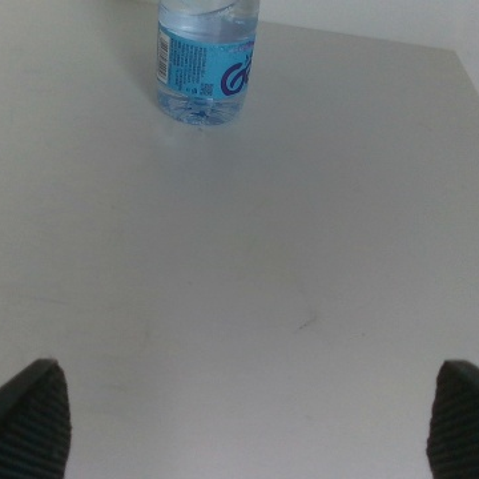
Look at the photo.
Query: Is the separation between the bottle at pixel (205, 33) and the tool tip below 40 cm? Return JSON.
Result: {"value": true}
